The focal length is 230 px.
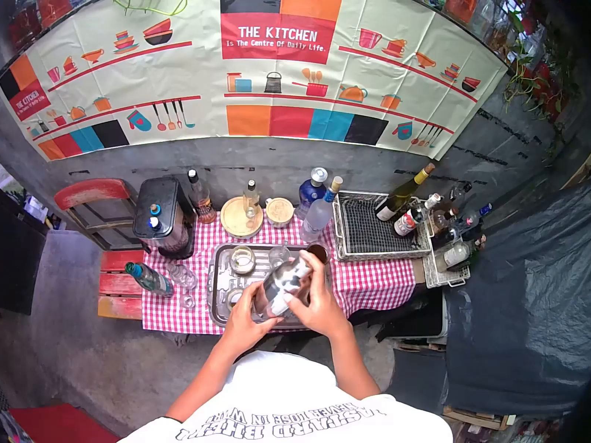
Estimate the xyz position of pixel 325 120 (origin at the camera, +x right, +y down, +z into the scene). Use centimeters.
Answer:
(8.1, -26.2, 54.9)

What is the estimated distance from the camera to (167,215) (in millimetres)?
578

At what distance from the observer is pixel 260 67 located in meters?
0.395

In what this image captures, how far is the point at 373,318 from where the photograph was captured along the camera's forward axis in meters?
1.363

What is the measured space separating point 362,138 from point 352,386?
2.056 ft

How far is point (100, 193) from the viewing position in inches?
25.72

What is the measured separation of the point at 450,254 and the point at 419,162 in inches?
15.51

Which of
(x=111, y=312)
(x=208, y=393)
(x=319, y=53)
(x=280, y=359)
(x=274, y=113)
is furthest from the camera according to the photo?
(x=111, y=312)

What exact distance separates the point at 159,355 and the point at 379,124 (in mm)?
1713

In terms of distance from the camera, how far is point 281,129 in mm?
566

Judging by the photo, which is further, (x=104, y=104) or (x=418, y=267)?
(x=418, y=267)

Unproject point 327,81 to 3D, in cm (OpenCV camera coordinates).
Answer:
(7.9, -31.3, 43.8)

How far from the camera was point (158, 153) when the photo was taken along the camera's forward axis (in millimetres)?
589

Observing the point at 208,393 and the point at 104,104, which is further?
the point at 104,104

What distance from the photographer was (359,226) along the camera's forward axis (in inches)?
35.35

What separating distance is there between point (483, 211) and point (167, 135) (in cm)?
118.6

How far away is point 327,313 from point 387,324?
128.1cm

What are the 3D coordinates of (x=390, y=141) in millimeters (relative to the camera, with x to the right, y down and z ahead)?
(298, -245, 628)

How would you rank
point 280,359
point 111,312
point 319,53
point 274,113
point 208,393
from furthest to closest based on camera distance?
point 111,312 → point 274,113 → point 280,359 → point 319,53 → point 208,393

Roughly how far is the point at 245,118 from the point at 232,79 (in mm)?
121

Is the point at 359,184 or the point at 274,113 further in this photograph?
the point at 359,184

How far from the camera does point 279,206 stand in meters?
0.842

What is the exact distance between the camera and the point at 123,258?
98.0 cm
